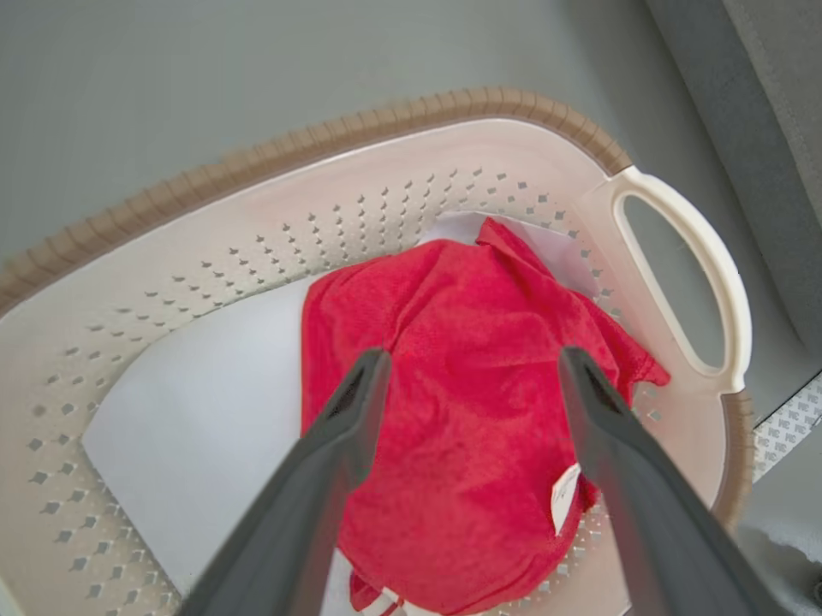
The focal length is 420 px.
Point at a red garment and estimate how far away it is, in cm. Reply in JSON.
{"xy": [466, 309], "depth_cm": 21.5}
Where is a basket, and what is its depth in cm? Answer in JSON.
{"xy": [313, 204], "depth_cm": 19.0}
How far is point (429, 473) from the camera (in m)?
0.196
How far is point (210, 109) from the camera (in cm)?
28.9
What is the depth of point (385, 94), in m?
0.327
